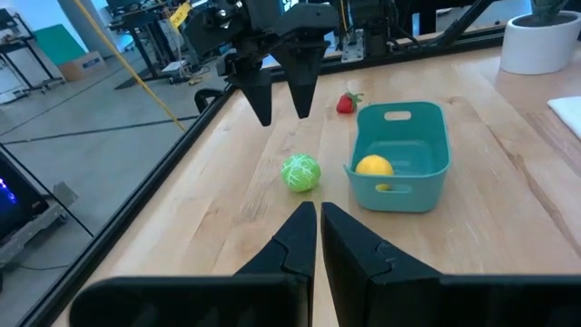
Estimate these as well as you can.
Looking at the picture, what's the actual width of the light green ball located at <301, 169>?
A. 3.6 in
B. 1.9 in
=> B. 1.9 in
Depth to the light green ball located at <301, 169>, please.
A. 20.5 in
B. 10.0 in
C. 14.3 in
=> C. 14.3 in
